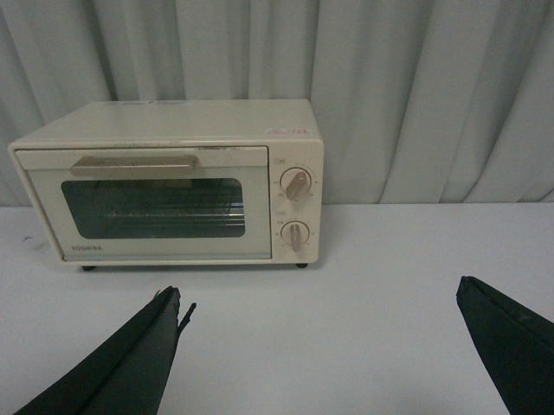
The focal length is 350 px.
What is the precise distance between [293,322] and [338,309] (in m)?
0.064

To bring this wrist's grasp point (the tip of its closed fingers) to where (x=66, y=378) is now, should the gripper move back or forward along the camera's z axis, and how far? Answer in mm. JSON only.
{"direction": "back", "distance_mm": 33}

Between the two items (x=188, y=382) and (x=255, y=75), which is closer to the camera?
(x=188, y=382)

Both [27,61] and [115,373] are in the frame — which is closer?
[115,373]

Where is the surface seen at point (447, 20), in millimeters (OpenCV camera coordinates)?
(229, -259, 462)

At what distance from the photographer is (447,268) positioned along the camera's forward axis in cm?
51.8

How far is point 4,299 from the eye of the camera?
17.85 inches

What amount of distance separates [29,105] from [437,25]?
0.618 meters

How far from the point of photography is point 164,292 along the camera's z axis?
9.6 cm

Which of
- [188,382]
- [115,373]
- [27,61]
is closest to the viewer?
[115,373]

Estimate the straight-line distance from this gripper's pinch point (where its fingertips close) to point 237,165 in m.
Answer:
0.303

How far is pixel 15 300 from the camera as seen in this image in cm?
45.1

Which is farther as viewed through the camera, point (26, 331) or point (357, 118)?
point (357, 118)

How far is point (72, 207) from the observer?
42.0 cm

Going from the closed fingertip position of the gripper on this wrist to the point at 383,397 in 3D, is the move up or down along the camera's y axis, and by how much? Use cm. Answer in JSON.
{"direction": "down", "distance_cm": 16.4}

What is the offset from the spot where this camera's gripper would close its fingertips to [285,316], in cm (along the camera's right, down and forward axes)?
(0.2, 11.0, 33.2)

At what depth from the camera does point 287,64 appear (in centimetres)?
50.1

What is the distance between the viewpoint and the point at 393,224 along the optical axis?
626 millimetres

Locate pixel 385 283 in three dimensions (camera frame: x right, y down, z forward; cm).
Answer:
(15.3, 10.1, 48.7)

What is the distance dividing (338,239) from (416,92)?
25.7cm

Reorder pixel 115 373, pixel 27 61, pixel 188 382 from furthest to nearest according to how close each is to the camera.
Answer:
pixel 27 61 → pixel 188 382 → pixel 115 373

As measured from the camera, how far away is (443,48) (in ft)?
1.572

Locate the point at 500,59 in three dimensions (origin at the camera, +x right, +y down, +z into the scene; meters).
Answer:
(0.334, -0.228, 0.510)

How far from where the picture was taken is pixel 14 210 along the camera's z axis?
648 millimetres

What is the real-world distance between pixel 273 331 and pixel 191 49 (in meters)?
0.395

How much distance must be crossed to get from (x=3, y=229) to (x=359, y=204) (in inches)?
25.12

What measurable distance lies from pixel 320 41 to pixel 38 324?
0.517 meters
